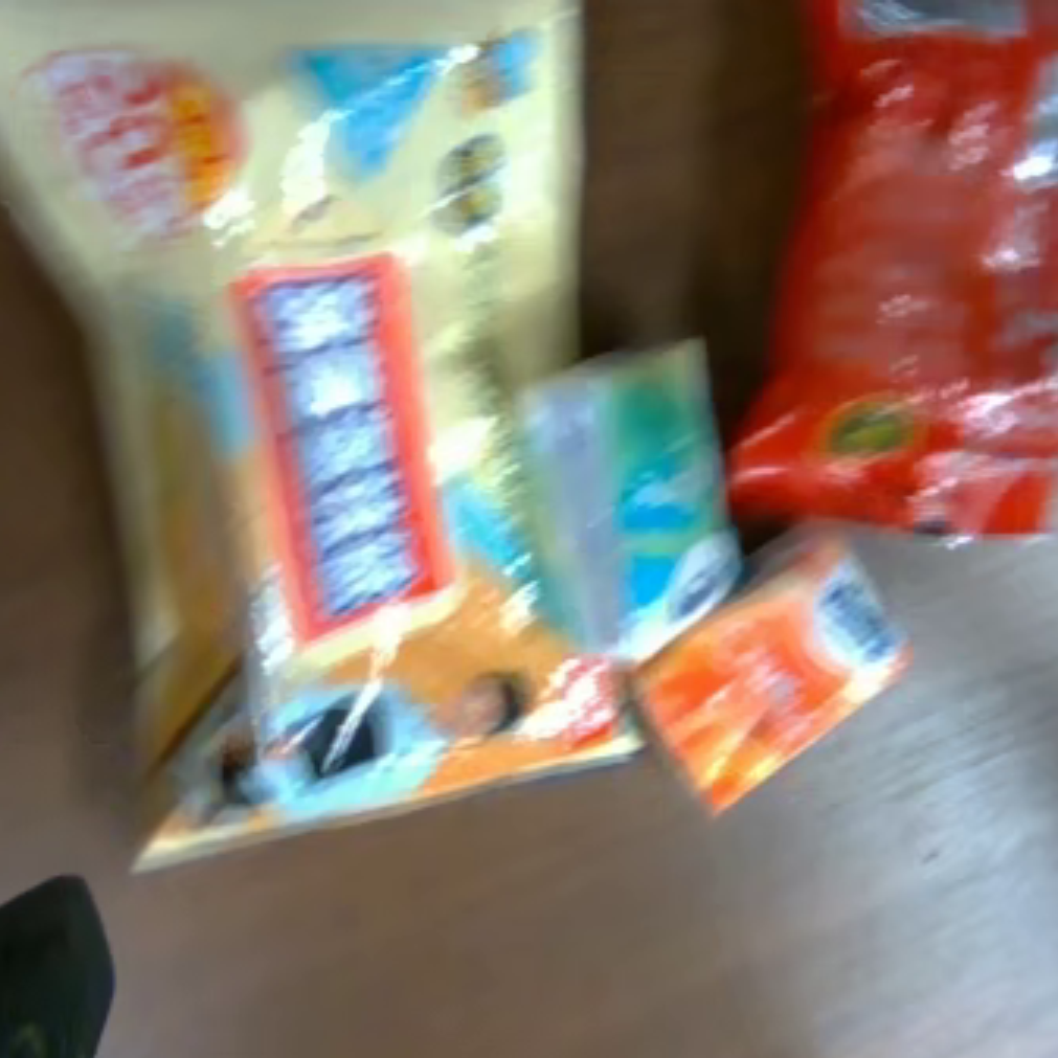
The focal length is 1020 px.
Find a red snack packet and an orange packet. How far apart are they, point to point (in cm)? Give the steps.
Red snack packet: pixel (930, 403), depth ~ 28.4 cm
Orange packet: pixel (795, 654), depth ~ 29.2 cm
Offset across the image ~ 7.9 cm
Depth offset = 29.2 - 28.4 = 0.8 cm
Total distance = sqrt(offset across the image**2 + depth offset**2) = sqrt(7.9**2 + 0.8**2) = 7.9 cm
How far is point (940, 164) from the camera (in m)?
0.264
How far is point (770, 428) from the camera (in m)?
0.278
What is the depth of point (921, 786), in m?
0.352
